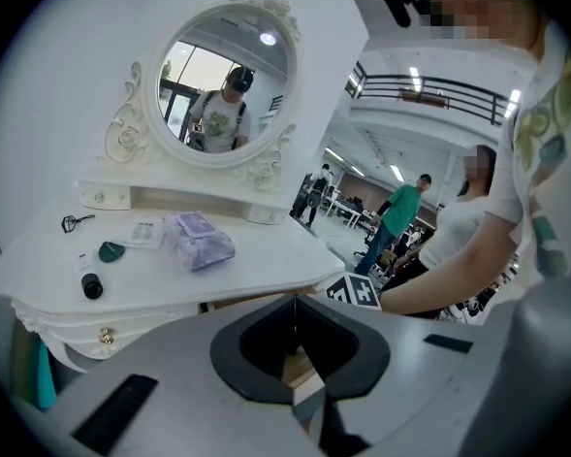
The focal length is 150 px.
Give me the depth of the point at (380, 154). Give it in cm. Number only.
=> 333.8
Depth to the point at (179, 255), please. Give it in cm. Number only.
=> 26.1
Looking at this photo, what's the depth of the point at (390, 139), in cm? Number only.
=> 241.5
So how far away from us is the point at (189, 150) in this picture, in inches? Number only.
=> 15.7
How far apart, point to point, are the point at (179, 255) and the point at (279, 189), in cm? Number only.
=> 52.1
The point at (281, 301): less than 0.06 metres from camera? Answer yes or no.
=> No
